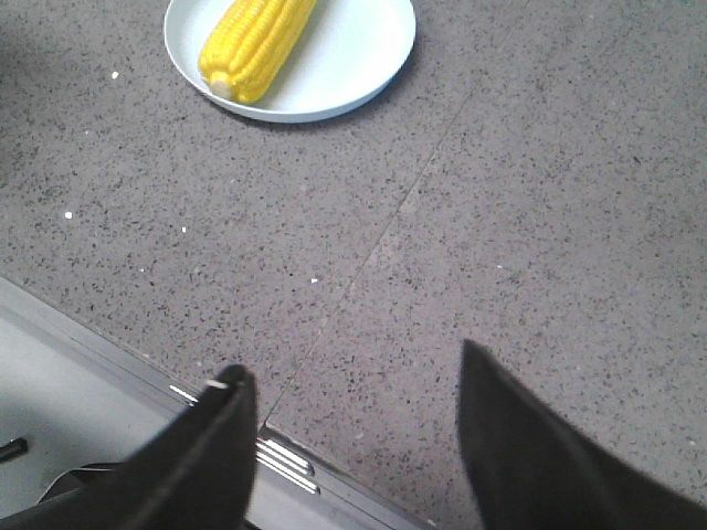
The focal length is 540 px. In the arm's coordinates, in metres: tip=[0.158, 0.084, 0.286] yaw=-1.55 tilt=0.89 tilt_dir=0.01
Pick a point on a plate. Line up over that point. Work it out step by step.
Plate: at (355, 44)
Where the gripper would land: (361, 499)
Gap right in the picture ≈ 0.003 m
Gap up in the picture ≈ 0.317 m
Picture right, in the arm's axes = (cos(yaw), sin(yaw)) = (cos(-1.55), sin(-1.55)) = (0.021, -1.000)
Picture up, in the arm's axes = (-sin(yaw), cos(yaw)) = (1.000, 0.021)
Move = gap right · picture right + gap up · picture up = 0.003 · (0.021, -1.000) + 0.317 · (1.000, 0.021) = (0.317, 0.004) m
New position = tip + move = (0.158, 0.084) + (0.317, 0.004) = (0.475, 0.088) m
Length of the move = √(0.317² + 0.004²) = 0.317 m
Already lined up (within 0.02 m)? 0.317 ≥ 0.02, so no
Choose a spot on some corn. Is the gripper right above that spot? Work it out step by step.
Corn: at (246, 50)
Where the gripper would land: (361, 499)
Gap right in the picture ≈ -0.067 m
Gap up in the picture ≈ 0.255 m
Picture right, in the arm's axes = (cos(yaw), sin(yaw)) = (cos(-1.55), sin(-1.55)) = (0.021, -1.000)
Picture up, in the arm's axes = (-sin(yaw), cos(yaw)) = (1.000, 0.021)
Move = gap right · picture right + gap up · picture up = -0.067 · (0.021, -1.000) + 0.255 · (1.000, 0.021) = (0.254, 0.072) m
New position = tip + move = (0.158, 0.084) + (0.254, 0.072) = (0.412, 0.156) m
Length of the move = √(0.254² + 0.072²) = 0.264 m
Lined up (within 0.02 m)? 0.264 ≥ 0.02, so no
